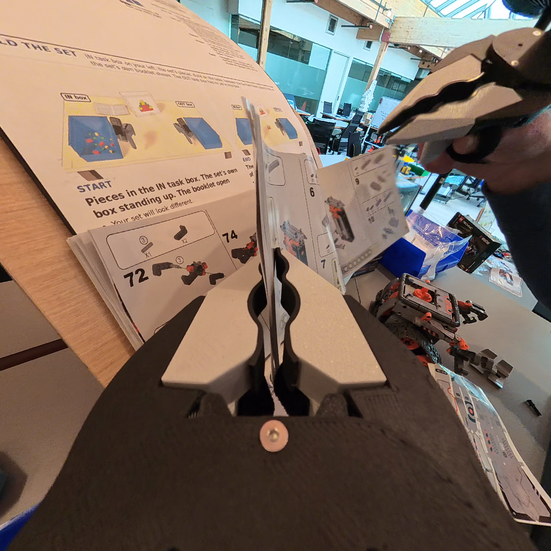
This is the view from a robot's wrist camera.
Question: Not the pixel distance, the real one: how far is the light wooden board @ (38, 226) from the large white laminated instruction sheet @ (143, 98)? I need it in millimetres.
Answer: roughly 109mm

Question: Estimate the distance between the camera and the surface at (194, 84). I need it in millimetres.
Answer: roughly 190mm

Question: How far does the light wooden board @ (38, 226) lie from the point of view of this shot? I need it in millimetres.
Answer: roughly 106mm

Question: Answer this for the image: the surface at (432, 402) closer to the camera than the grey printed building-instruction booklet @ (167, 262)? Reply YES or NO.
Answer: YES

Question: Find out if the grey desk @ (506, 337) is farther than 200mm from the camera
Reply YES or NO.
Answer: YES

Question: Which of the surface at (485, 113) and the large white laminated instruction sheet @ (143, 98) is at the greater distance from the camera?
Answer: the surface at (485, 113)

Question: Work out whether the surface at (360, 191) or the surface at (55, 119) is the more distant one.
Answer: the surface at (360, 191)

